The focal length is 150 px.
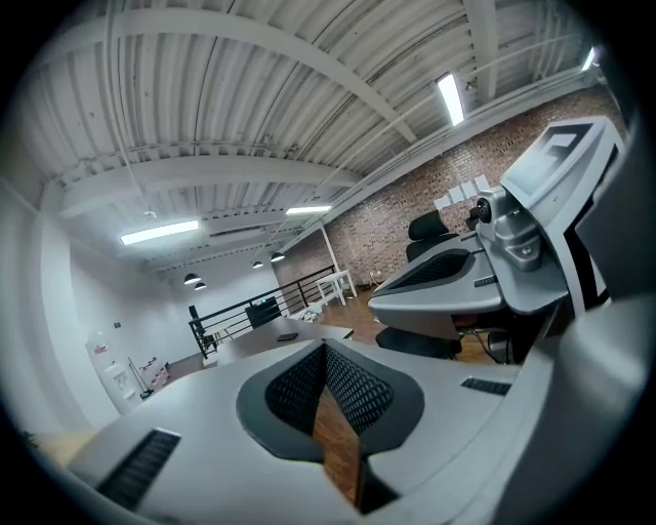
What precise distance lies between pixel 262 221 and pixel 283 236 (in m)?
1.950

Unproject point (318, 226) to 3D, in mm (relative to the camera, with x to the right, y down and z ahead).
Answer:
(-196, -1094, 5393)

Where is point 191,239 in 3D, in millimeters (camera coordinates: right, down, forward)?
(-3690, -487, 3518)

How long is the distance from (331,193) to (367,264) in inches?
93.19

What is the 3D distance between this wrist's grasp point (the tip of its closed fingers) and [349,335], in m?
0.896

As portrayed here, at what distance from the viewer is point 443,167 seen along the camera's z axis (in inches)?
97.32

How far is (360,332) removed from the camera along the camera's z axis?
2349 mm

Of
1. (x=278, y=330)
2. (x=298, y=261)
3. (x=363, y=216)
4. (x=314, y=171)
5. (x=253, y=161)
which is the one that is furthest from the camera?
(x=298, y=261)

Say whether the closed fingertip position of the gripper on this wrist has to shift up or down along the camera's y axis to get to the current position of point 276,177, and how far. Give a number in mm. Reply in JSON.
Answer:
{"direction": "up", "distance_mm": 1302}

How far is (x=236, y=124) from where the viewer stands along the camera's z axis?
133.5cm

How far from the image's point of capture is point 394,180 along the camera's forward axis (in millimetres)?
3331

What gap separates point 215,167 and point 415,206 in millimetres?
3818

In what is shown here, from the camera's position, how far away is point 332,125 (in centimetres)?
191.4

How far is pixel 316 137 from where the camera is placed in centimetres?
209.5

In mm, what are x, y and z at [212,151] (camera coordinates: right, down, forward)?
(-1456, -1389, 1529)

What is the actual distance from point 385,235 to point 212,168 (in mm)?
3851

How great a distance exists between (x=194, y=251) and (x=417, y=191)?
655.2 cm

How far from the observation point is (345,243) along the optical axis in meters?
4.877

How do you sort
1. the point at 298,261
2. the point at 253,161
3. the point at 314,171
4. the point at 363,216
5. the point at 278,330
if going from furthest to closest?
the point at 298,261
the point at 363,216
the point at 314,171
the point at 253,161
the point at 278,330

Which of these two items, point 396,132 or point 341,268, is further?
point 341,268

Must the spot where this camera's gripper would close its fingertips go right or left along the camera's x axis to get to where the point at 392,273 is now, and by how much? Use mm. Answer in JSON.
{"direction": "right", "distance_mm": 1834}

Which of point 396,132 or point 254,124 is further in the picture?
point 396,132

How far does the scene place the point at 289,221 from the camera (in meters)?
5.202

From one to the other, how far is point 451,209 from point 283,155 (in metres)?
3.401

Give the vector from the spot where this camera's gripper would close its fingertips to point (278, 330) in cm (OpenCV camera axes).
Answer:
(-43.1, 63.5, 121.9)

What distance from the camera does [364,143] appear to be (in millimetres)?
2564
